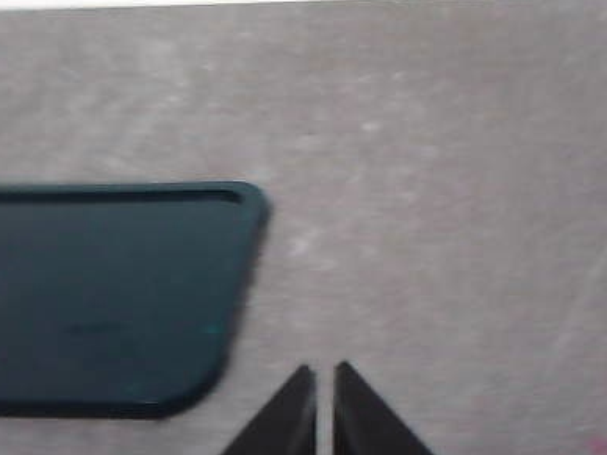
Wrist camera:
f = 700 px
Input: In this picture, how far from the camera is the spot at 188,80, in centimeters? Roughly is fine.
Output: 54
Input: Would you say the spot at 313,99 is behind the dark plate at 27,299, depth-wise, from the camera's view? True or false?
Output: true
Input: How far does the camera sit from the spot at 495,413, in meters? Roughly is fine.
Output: 0.26
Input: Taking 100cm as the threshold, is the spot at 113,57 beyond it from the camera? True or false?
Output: false
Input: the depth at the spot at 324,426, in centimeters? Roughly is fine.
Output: 26
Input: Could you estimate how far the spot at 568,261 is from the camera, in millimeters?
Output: 328
